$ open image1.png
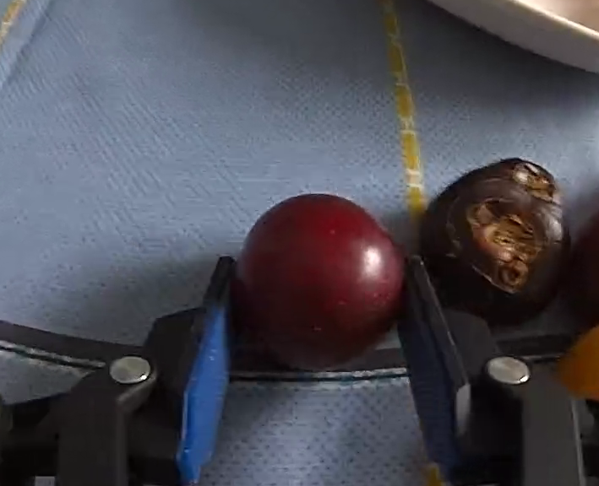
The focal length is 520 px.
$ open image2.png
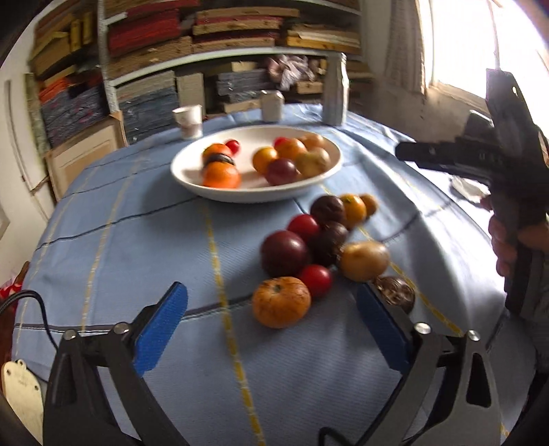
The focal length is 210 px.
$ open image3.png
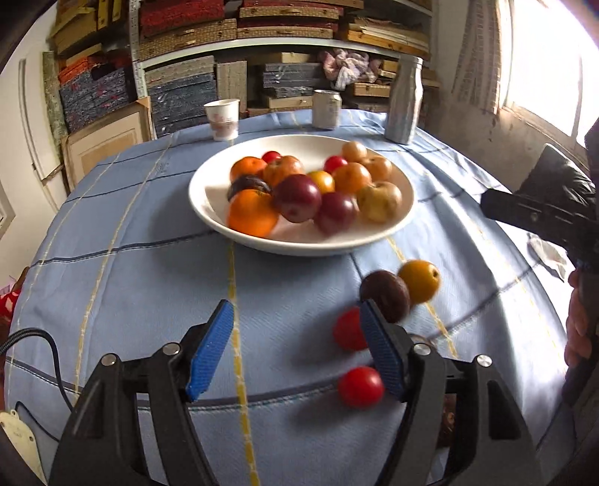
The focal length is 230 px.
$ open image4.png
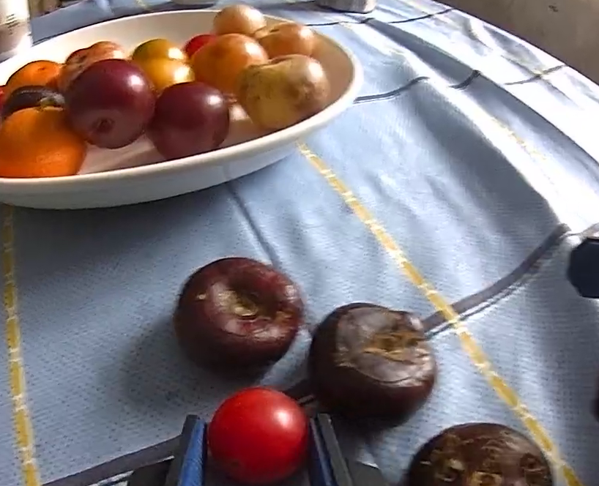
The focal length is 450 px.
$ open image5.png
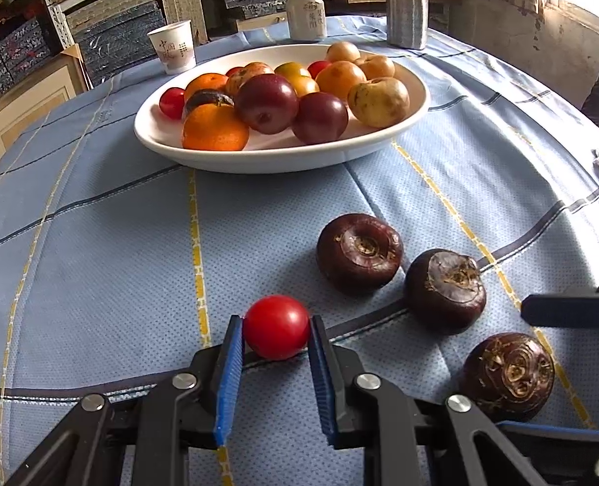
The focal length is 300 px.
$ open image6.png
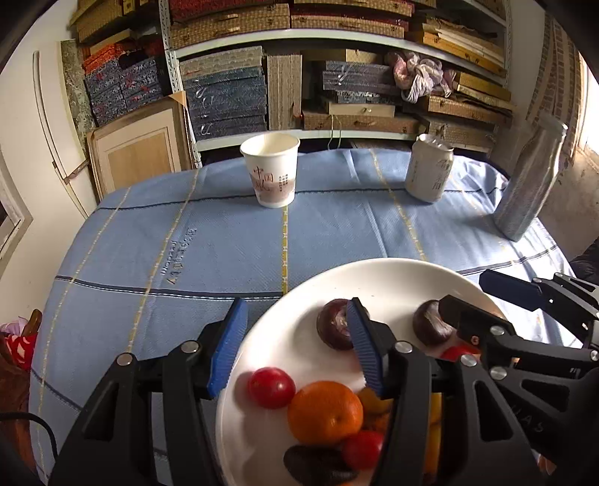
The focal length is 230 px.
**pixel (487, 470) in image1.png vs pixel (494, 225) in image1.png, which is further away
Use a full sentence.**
Between pixel (487, 470) in image1.png and pixel (494, 225) in image1.png, the object deeper in the scene is pixel (494, 225) in image1.png.

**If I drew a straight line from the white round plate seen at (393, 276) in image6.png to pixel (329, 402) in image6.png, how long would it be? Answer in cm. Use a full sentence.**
The direct distance between the white round plate seen at (393, 276) in image6.png and pixel (329, 402) in image6.png works out to 12.2 centimeters.

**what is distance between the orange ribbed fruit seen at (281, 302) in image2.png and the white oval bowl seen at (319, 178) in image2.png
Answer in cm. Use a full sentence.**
The white oval bowl seen at (319, 178) in image2.png lies at a distance from the orange ribbed fruit seen at (281, 302) in image2.png of about 14.7 centimeters.

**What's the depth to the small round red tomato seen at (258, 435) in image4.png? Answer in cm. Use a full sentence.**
The depth of the small round red tomato seen at (258, 435) in image4.png is 10.2 centimeters.

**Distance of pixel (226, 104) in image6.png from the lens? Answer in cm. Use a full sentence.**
The distance from the camera to pixel (226, 104) in image6.png comes out to 91.2 centimeters.

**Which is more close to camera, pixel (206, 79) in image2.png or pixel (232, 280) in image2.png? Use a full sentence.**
Of pixel (232, 280) in image2.png and pixel (206, 79) in image2.png, the one nearer the lens is pixel (232, 280) in image2.png.

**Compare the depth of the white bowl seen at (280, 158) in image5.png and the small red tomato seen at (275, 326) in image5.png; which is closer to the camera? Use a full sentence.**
Of the small red tomato seen at (275, 326) in image5.png and the white bowl seen at (280, 158) in image5.png, the one nearer the lens is the small red tomato.

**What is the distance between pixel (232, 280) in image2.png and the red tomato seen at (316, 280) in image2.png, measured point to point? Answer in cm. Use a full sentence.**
Pixel (232, 280) in image2.png and the red tomato seen at (316, 280) in image2.png sit about 7.3 centimeters from each other.

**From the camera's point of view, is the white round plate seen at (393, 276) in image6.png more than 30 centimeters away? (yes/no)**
No.

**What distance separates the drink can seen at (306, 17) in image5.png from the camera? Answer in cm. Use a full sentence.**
Looking through the camera, the drink can seen at (306, 17) in image5.png is about 39.7 centimeters away.

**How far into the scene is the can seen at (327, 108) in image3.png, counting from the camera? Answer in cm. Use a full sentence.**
The distance from the camera to the can seen at (327, 108) in image3.png is 43.2 centimeters.

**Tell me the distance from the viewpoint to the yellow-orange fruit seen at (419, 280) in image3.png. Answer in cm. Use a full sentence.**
The estimated depth of the yellow-orange fruit seen at (419, 280) in image3.png from the camera is 14.9 centimeters.

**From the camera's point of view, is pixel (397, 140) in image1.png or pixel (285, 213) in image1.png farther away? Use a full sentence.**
Comparing how far pixel (285, 213) in image1.png and pixel (397, 140) in image1.png are from the camera, the farther is pixel (397, 140) in image1.png.

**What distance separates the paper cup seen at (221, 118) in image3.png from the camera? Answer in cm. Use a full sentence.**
The paper cup seen at (221, 118) in image3.png is at a depth of 39.2 centimeters.

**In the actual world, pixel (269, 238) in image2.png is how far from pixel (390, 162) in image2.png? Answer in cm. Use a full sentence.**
Pixel (269, 238) in image2.png and pixel (390, 162) in image2.png are 30.7 centimeters apart.

